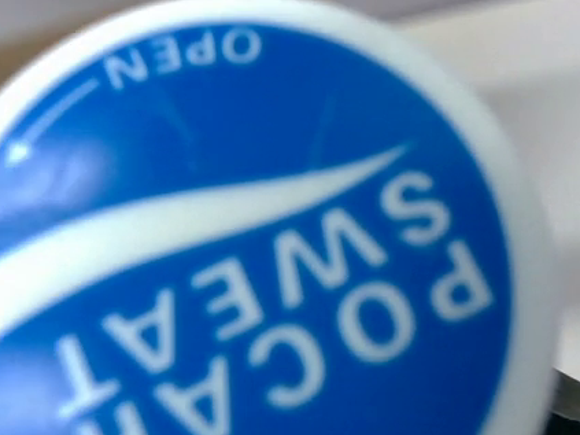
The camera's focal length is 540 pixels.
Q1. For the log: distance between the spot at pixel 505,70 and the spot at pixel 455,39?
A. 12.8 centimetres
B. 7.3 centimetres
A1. B

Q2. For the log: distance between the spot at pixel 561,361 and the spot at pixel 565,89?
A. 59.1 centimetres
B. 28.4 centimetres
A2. B

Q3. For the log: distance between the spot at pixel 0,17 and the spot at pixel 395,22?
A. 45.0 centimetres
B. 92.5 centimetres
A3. A

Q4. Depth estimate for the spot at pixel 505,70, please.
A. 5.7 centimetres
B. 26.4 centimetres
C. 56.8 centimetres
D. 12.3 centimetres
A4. C

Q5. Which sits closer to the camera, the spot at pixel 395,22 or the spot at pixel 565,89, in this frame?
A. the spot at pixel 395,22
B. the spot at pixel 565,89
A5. B

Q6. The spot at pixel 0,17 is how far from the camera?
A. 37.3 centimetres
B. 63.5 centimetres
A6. B

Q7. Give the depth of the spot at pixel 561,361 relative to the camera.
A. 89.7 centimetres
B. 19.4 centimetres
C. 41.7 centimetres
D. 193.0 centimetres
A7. C

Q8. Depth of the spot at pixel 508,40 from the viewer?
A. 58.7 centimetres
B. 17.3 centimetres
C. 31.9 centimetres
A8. A

